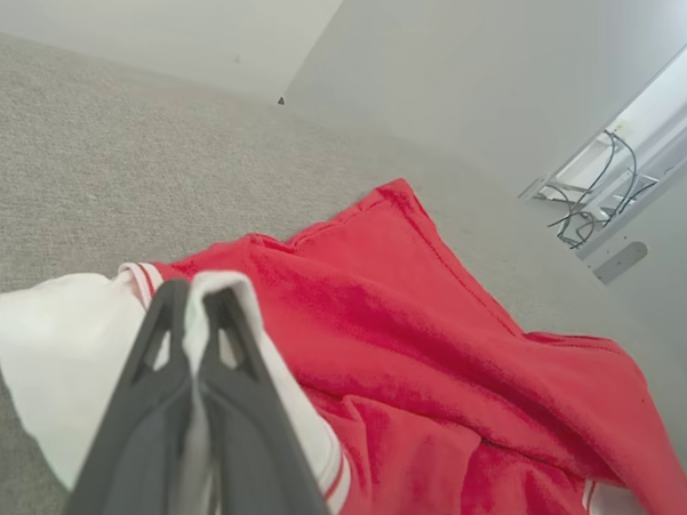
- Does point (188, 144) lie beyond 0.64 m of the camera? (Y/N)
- N.
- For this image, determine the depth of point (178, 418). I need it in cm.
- The depth is 7.2 cm.
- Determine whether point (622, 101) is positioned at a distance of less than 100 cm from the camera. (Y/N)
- N.
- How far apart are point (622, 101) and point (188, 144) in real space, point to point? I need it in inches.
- My estimate is 53.6 in.
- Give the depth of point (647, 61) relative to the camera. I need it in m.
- Its depth is about 1.371 m.
